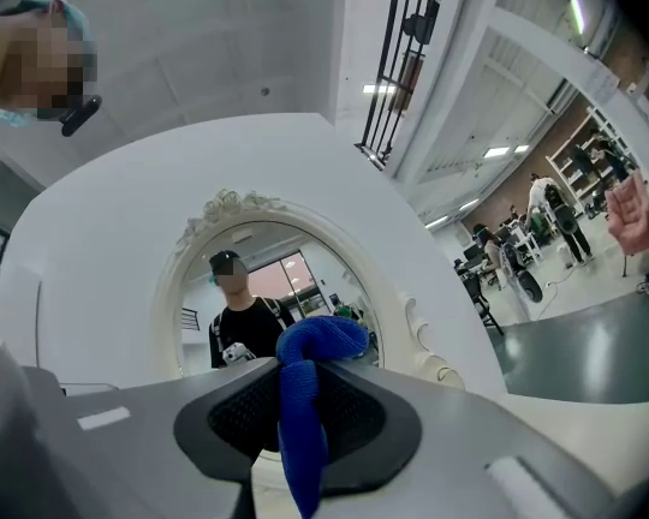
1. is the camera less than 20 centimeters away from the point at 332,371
yep
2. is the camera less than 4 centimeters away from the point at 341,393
nope
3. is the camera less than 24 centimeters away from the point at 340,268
nope
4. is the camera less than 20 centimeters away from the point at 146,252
nope
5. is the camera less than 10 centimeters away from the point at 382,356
nope
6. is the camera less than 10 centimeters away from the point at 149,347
nope
